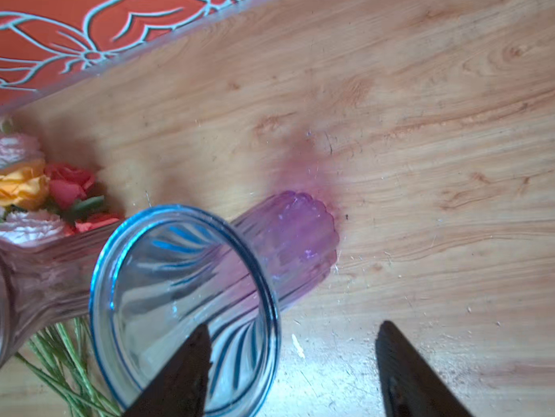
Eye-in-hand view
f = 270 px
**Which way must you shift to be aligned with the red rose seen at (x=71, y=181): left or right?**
Left.

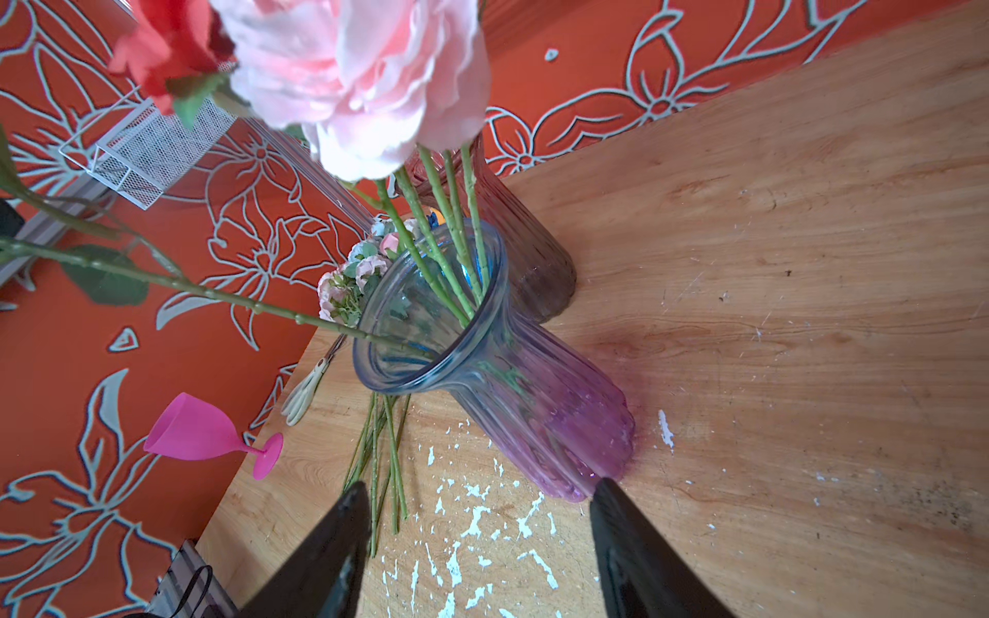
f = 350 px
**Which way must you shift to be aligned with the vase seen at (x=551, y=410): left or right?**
Right.

